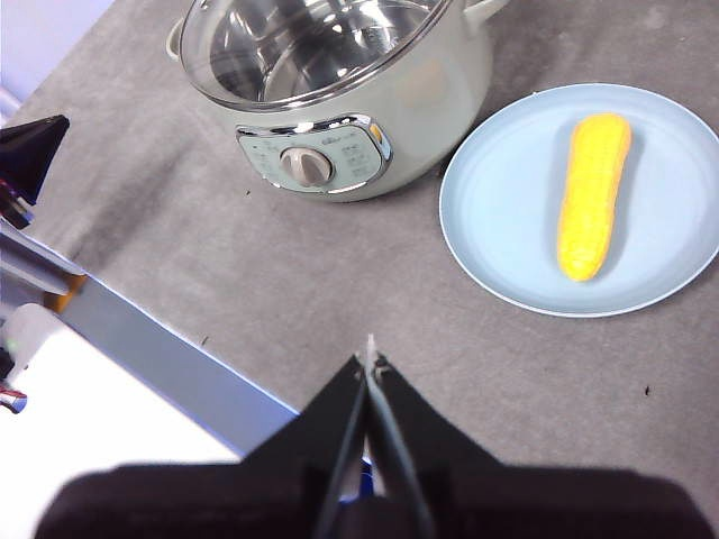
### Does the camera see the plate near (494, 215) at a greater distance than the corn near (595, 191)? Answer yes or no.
yes

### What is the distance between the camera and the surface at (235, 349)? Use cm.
43.0 cm

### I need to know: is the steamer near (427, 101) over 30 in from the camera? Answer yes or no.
no

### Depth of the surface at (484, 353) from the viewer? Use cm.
36.1 cm

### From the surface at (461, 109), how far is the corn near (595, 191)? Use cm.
12.1 cm

